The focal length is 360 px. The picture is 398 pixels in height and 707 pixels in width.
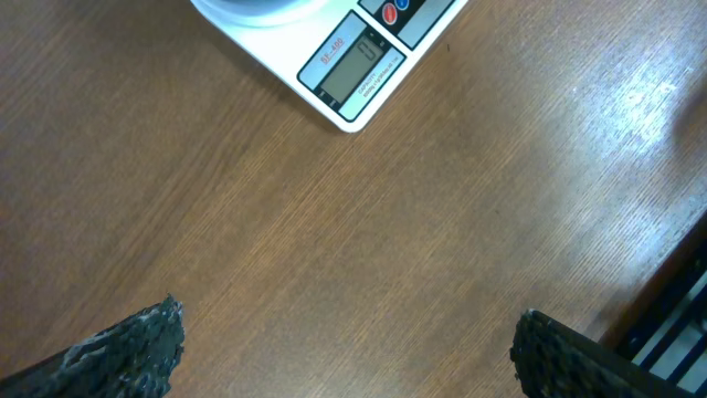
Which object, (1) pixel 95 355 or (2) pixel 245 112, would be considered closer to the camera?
(1) pixel 95 355

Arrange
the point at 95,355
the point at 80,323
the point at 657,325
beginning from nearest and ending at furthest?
the point at 95,355 < the point at 657,325 < the point at 80,323

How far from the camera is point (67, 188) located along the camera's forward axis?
29.8 centimetres

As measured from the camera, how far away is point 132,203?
29.5 cm

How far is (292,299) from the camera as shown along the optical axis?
28.7 centimetres

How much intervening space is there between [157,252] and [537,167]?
0.315 metres

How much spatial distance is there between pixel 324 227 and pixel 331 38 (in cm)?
14.6

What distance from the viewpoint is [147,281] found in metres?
0.292

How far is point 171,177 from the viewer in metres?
0.295

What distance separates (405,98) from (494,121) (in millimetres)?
73

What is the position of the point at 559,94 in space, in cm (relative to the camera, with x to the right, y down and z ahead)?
(16.5, -8.4, 28.6)

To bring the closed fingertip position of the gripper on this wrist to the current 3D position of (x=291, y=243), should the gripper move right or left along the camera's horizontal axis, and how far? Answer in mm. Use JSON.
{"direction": "left", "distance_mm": 50}

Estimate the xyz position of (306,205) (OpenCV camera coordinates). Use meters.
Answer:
(-0.038, 0.004, 0.289)

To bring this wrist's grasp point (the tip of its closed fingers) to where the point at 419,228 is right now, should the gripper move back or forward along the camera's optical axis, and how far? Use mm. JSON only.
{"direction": "forward", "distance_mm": 190}

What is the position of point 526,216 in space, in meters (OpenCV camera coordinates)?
(0.136, 0.013, 0.283)

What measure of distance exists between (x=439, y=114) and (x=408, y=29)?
69 mm

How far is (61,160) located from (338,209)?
239mm

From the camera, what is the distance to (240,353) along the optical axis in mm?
286

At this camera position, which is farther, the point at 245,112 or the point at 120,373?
the point at 245,112

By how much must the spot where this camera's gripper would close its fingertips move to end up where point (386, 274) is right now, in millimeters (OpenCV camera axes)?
(26, 26, 189)

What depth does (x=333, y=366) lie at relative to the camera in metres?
0.283

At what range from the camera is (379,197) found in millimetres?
287

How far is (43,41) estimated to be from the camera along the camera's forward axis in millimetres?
305

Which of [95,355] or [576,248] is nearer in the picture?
[95,355]

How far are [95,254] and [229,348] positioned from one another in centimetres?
13.6

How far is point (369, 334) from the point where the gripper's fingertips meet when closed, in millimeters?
202

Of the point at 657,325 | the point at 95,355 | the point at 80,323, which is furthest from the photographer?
the point at 80,323
